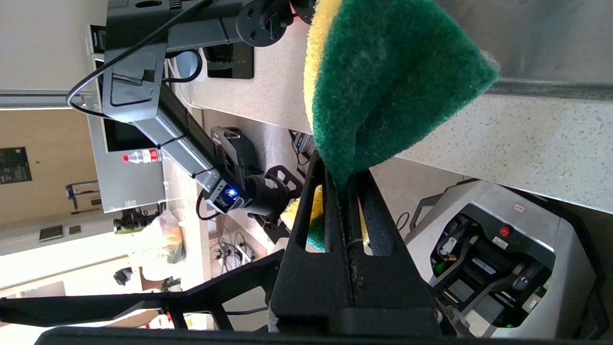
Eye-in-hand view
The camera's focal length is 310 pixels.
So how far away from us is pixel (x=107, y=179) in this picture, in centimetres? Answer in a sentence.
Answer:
From where the picture was taken, pixel (x=107, y=179) is about 157.2 cm away.
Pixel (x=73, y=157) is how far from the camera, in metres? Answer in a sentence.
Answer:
Measured from the camera, pixel (x=73, y=157) is 2.720 m away.
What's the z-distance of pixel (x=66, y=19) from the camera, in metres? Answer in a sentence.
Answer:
Pixel (x=66, y=19) has a depth from the camera of 1.301 m.
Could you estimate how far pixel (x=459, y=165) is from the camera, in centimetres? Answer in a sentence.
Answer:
From the lens, pixel (x=459, y=165) is about 38.3 cm away.
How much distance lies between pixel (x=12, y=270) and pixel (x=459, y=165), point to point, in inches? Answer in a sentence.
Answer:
A straight line from pixel (x=12, y=270) to pixel (x=459, y=165) would be 142.1 in long.
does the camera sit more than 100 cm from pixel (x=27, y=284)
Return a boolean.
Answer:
true
